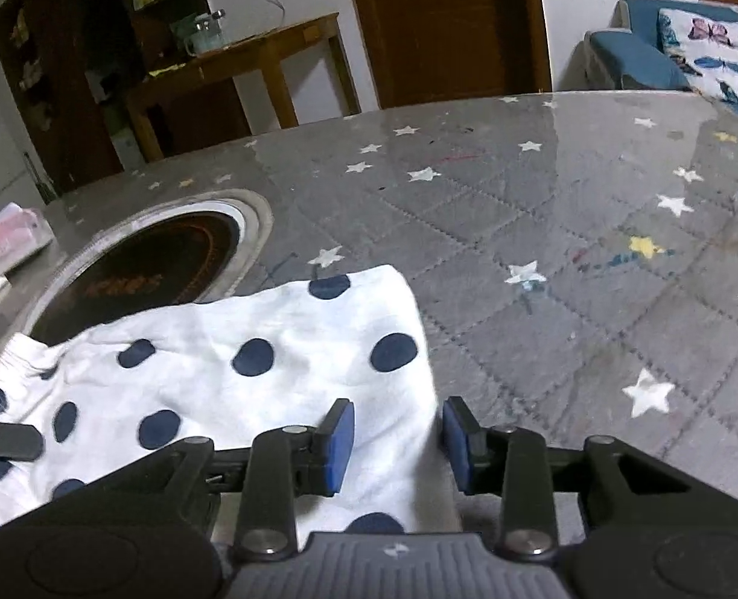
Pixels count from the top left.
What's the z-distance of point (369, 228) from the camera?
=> 305 millimetres.
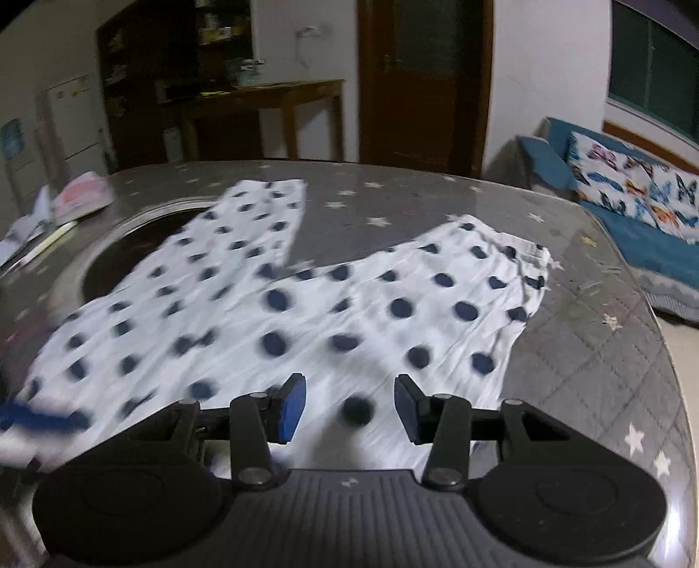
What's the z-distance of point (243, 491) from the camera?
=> 52 millimetres.
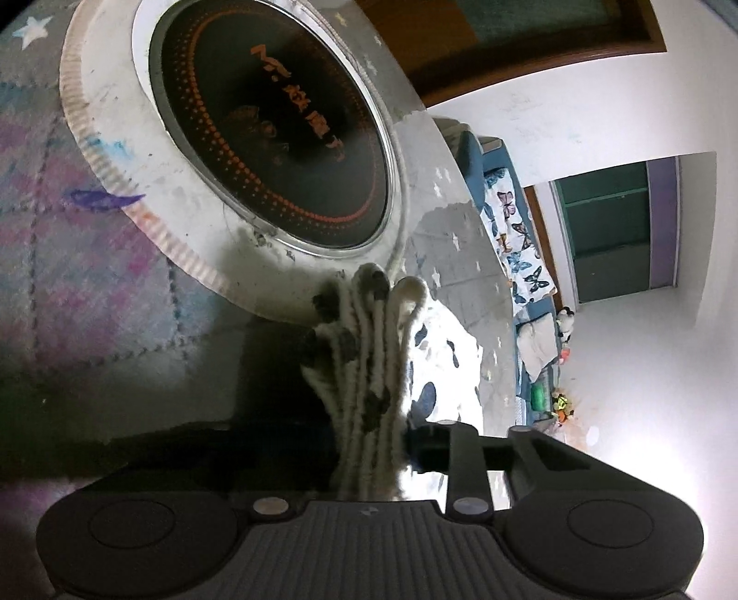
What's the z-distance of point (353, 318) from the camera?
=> 128 millimetres.
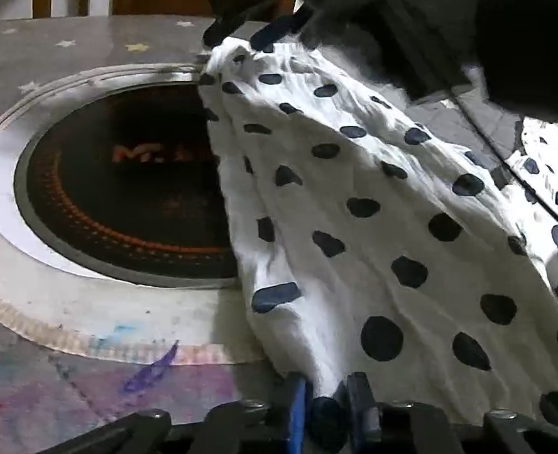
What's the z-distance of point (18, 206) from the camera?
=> 231 millimetres.
